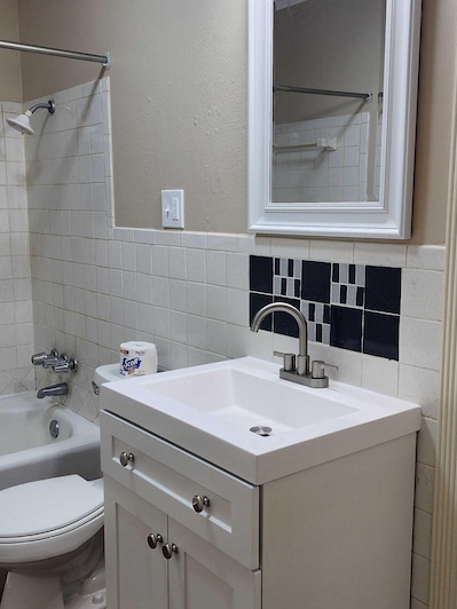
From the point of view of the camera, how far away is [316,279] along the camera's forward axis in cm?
164

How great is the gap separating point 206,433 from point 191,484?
143 mm

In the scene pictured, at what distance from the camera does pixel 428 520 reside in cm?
141

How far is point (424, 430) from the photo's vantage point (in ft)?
4.62

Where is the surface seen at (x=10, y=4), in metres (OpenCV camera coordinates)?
(-1.00, -1.38, 2.97)

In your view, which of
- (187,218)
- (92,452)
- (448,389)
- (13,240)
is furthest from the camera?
(13,240)

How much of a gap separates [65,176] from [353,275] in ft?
5.40

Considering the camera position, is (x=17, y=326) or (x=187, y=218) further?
(x=17, y=326)

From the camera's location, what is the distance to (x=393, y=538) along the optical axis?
54.9 inches

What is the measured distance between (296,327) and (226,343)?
32 cm

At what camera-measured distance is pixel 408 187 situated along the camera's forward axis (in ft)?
4.56

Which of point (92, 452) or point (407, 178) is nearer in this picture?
point (407, 178)

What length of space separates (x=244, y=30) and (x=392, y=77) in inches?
23.1

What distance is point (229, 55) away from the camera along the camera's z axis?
1.87 metres

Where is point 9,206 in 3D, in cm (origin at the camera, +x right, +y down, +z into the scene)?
(-105, -47, 307)

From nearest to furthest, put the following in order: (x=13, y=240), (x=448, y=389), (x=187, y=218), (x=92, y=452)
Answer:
(x=448, y=389), (x=187, y=218), (x=92, y=452), (x=13, y=240)

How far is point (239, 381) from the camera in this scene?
174 centimetres

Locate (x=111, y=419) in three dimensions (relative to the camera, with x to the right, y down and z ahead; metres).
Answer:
(-0.29, 0.29, 1.57)

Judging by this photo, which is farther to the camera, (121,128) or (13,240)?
(13,240)

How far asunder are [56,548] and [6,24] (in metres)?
2.35

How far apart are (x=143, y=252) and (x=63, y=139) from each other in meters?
0.78

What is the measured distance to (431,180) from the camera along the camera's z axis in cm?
137

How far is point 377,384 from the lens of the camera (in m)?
1.52
